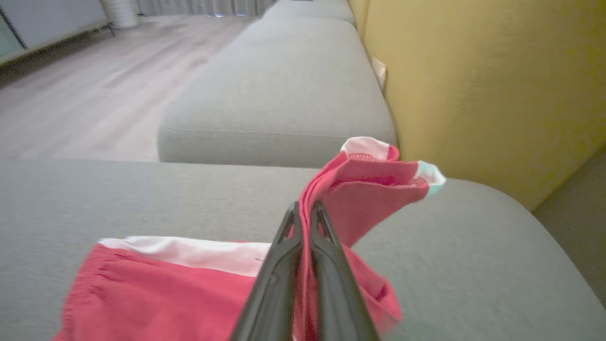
Query: Can you tell how far the surface at (454, 277) is from the camera, in cm?
Result: Approx. 23.8 cm
Query: I'd like to know which is nearer the camera: the surface at (176, 289) or the surface at (160, 85).
Result: The surface at (176, 289)
Query: Tell me how far it is between the surface at (425, 91) and the surface at (335, 95). Report lengths in cm.
Result: Approx. 20.4 cm
Query: Determine whether the surface at (335, 95) is positioned farther from the camera than the surface at (425, 91).
Result: Yes
Query: Between the surface at (59, 316) and the surface at (200, 175), how far is it, in cm?
Result: Approx. 21.3 cm
Query: Quick check: how far is the surface at (176, 289) from the surface at (160, 85), in cm?
Result: Approx. 173.2 cm
Query: Does the surface at (200, 175) or the surface at (59, 316) sit farther from the camera?
Result: The surface at (200, 175)
